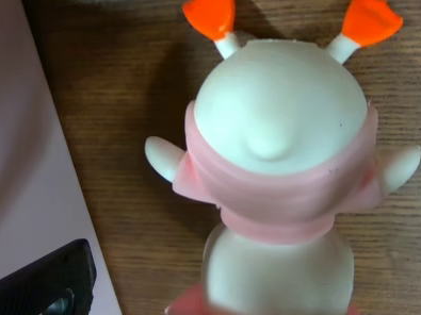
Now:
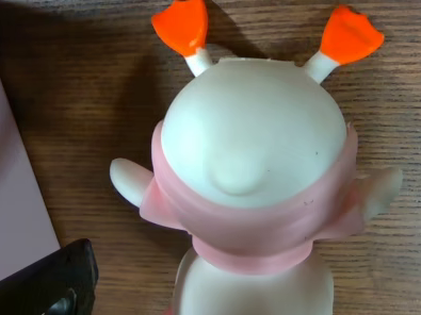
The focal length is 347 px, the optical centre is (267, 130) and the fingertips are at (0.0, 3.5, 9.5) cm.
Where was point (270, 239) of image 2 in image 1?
[297, 207]
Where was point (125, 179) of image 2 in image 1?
[159, 154]
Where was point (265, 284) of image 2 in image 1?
[291, 254]
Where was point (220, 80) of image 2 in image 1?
[250, 59]
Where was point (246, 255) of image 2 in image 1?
[273, 224]
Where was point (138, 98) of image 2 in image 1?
[168, 83]
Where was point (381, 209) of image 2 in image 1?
[401, 182]
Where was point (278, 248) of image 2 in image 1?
[304, 216]
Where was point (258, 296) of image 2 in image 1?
[283, 266]
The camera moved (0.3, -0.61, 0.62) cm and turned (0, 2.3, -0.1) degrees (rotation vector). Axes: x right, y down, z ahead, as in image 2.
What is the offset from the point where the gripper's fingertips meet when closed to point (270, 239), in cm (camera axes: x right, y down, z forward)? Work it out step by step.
In image 1: (297, 207)
Lens distortion: small
Without the rotation = (297, 207) rotated by (0, -2.3, 0.1) degrees = (283, 207)
Disparity in y = 207 - 239 = -32 px
Pixels from centre = 207 - 130 = 77 px
Depth = (focal length × move down - pixels from centre × move ahead) / disparity = (347 × (-0.61) - 77 × 0.62) / (-32) = (-211.67 - 47.74) / (-32) = -259.41 / (-32) = 8.1 cm
Right of the camera = (x - centre x) × depth / focal length = (270 - 267) × 8.1 / 347 = 0.1 cm
Down from the camera = (y - centre y) × depth / focal length = (239 - 130) × 8.1 / 347 = 2.5 cm
Offset = (right, down, depth) - fingertips = (0.1, 2.5, 8.1) - (0.0, 3.5, 9.5) = (0.1, -1.0, -1.4) cm
Between the fingers? maybe
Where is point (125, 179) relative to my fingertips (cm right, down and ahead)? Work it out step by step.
In image 1: (159, 154)
Lens distortion: small
Without the rotation = (159, 154) rotated by (0, -2.3, 0.1) degrees = (143, 154)
Disparity in y = 154 - 179 = -25 px
Pixels from centre = 154 - 130 = 24 px
Depth = (focal length × move down - pixels from centre × move ahead) / disparity = (347 × (-0.61) - 24 × 0.62) / (-25) = (-211.67 - 14.88) / (-25) = -226.55 / (-25) = 9.1 cm
Right of the camera = (x - centre x) × depth / focal length = (125 - 267) × 9.1 / 347 = -3.7 cm
Down from the camera = (y - centre y) × depth / focal length = (179 - 130) × 9.1 / 347 = 1.3 cm
Offset = (right, down, depth) - fingertips = (-3.7, 1.3, 9.1) - (0.0, 3.5, 9.5) = (-3.7, -2.2, -0.4) cm
Between the fingers? no
